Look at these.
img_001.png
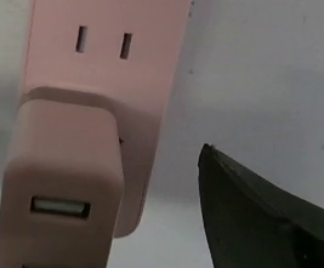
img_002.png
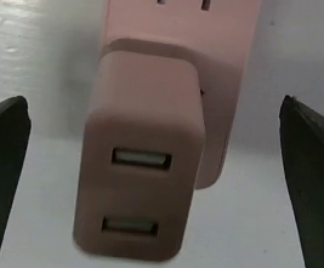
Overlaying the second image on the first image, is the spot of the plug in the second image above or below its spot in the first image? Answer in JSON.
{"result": "above"}
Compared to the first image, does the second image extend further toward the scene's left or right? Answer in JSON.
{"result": "left"}
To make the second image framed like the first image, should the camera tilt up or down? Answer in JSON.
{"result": "up"}
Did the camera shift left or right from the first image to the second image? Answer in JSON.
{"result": "left"}
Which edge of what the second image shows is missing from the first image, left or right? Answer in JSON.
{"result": "left"}
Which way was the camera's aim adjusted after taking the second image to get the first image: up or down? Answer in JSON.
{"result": "up"}
